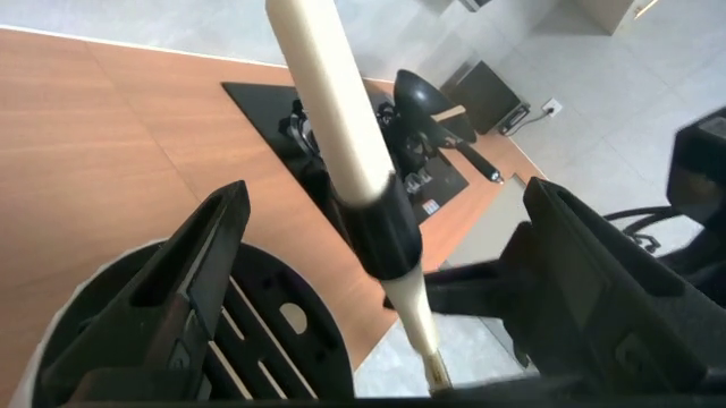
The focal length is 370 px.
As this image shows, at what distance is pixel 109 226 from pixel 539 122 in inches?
76.31

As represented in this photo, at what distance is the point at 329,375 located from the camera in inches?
7.36

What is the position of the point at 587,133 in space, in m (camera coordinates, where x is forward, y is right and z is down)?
(1.760, 1.096, -0.357)

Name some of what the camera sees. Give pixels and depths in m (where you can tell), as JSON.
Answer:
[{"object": "black panel", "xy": [272, 108], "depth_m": 0.719}, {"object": "handle", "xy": [335, 102]}]

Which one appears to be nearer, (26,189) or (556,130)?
(26,189)

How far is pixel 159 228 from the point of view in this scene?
0.40 meters

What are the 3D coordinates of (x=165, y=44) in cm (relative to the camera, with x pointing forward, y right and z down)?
(62.4, -34.1, -28.0)

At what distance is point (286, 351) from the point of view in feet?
0.60

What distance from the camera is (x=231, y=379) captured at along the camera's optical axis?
15.9 centimetres

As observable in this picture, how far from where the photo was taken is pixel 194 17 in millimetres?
635

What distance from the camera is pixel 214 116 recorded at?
1.925 feet

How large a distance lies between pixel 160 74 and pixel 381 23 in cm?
66.7

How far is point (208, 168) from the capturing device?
50.3cm

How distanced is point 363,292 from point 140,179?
338 mm

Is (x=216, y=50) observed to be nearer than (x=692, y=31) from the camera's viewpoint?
Yes

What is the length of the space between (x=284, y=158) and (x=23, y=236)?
0.39 metres

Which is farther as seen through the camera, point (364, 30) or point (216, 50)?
point (364, 30)

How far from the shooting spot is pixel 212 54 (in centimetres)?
70.9
